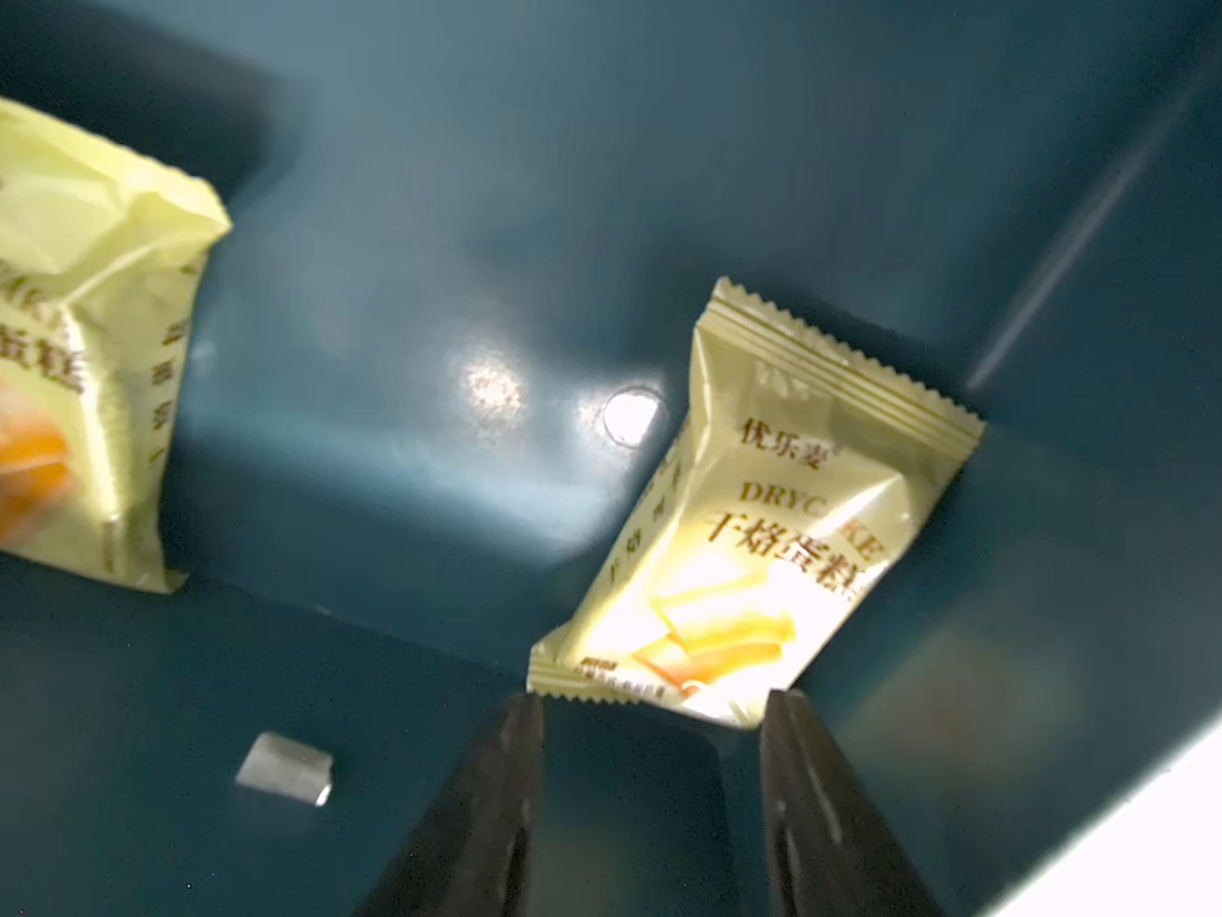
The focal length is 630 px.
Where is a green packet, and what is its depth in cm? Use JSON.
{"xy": [817, 454], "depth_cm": 10.1}
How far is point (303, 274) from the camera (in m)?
0.105
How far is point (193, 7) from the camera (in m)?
0.090
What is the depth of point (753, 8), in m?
0.093
